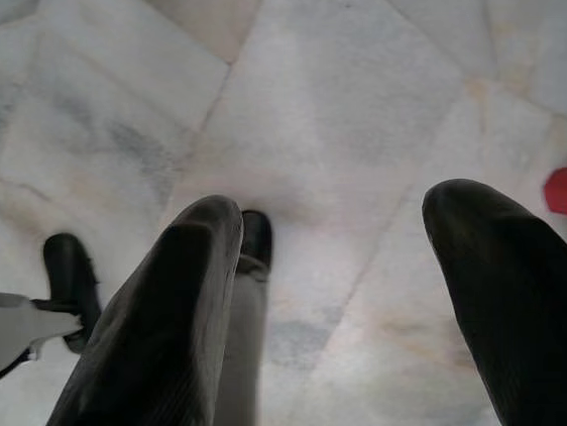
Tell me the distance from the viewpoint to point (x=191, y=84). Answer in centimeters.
It's roughly 59.4 cm from the lens.

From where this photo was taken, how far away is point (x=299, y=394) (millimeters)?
Roughly 639 mm from the viewpoint.

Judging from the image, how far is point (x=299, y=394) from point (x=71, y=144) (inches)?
Around 20.6 in, point to point.

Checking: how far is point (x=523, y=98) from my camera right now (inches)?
Maybe 23.6 in.

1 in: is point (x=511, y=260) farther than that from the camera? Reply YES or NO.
YES.

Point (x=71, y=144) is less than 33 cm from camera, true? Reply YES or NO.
NO.

